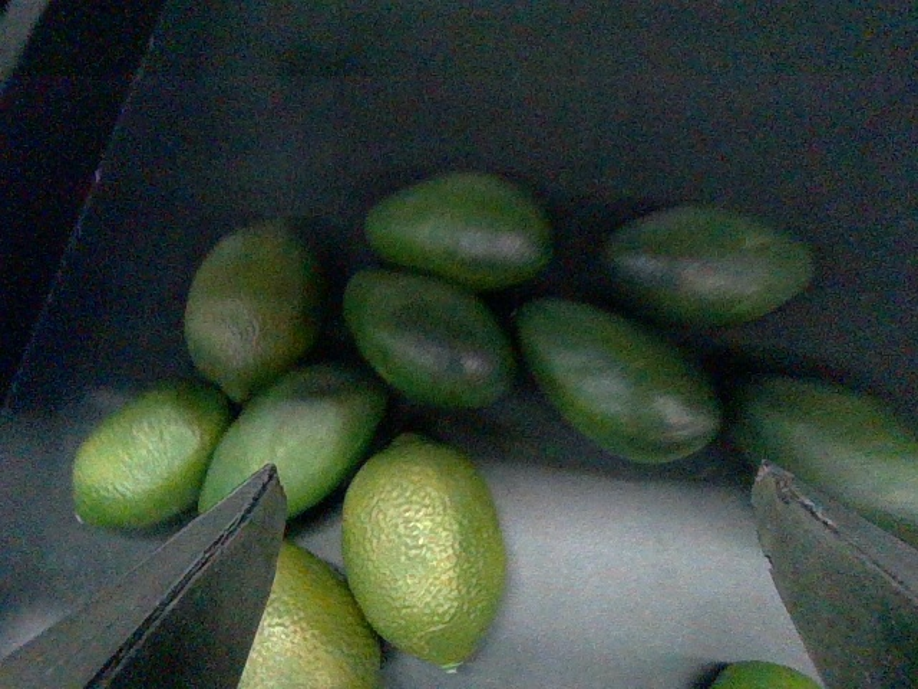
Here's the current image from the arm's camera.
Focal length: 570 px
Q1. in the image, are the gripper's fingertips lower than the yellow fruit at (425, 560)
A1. No.

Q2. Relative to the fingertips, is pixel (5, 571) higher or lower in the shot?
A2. Lower.

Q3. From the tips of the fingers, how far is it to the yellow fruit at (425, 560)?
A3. About 11.6 centimeters.

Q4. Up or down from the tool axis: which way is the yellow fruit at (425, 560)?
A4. Down.

